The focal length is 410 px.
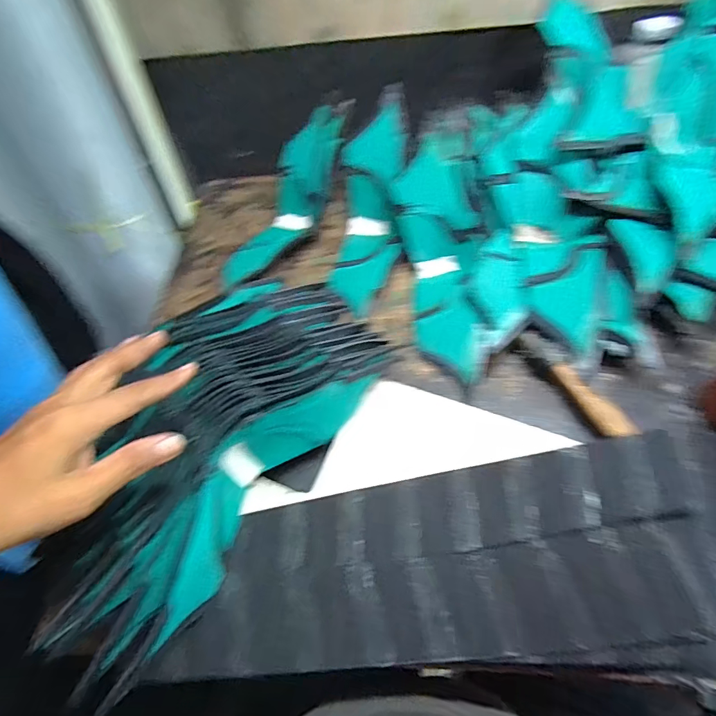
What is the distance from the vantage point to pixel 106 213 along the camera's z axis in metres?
0.488

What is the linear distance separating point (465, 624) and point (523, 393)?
21.6cm

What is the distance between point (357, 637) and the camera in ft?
0.970

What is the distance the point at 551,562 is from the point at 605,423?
13.5 cm

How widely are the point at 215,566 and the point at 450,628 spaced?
178 mm

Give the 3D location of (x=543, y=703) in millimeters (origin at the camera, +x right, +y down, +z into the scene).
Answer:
(167, 311, 366)

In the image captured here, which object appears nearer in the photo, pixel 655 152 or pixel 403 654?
pixel 403 654

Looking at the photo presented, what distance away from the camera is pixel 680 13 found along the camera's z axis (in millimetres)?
468

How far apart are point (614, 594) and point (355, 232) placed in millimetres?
471

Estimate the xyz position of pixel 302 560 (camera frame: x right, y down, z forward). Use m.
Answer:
(-0.045, 0.162, 0.326)

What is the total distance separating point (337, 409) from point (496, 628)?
0.204 meters

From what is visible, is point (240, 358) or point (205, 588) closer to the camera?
point (205, 588)

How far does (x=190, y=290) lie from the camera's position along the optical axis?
543mm

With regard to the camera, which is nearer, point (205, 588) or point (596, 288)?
point (205, 588)

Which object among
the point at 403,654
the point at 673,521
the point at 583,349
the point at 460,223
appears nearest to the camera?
the point at 403,654

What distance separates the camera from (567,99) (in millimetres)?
414

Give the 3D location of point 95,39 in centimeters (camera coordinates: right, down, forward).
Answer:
(-29.0, -35.2, 44.9)

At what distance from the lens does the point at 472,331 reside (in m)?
0.422

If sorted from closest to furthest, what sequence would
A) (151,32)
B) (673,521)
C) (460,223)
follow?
(673,521), (460,223), (151,32)

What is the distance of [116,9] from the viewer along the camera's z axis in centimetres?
47.8

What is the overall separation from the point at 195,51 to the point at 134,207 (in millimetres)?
246

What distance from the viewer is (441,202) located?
18.37 inches

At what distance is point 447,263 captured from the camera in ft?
1.571
